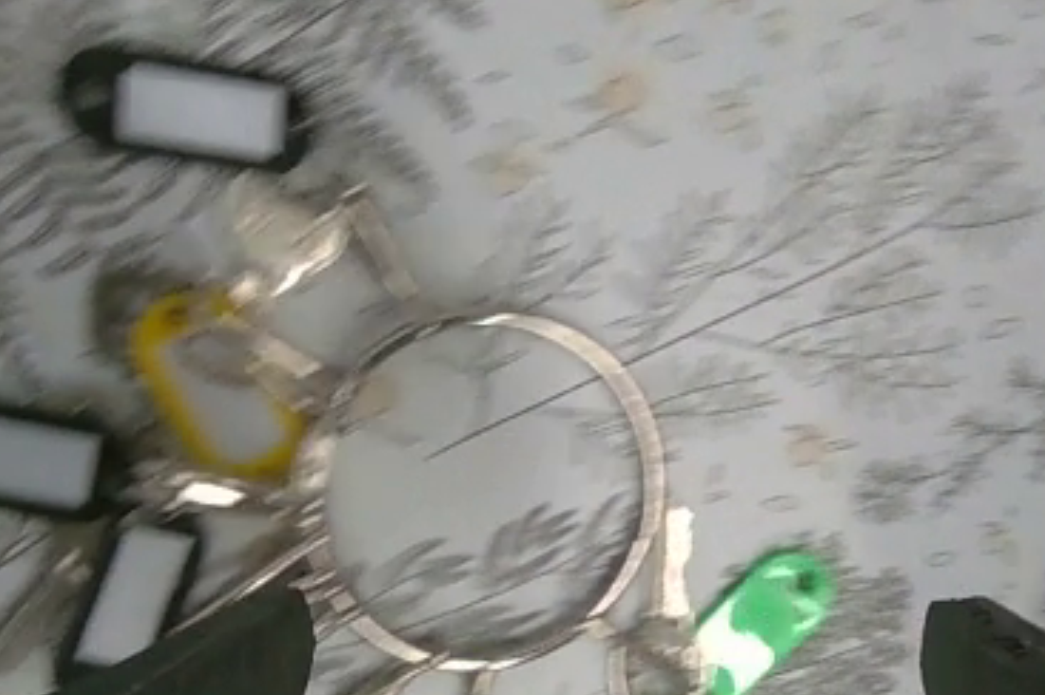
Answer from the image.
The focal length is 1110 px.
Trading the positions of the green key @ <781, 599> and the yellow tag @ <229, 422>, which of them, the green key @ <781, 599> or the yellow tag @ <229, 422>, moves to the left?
the green key
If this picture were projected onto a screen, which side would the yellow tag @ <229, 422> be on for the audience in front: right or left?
left
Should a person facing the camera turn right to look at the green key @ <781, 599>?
no
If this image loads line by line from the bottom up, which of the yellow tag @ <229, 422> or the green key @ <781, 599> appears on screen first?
the green key
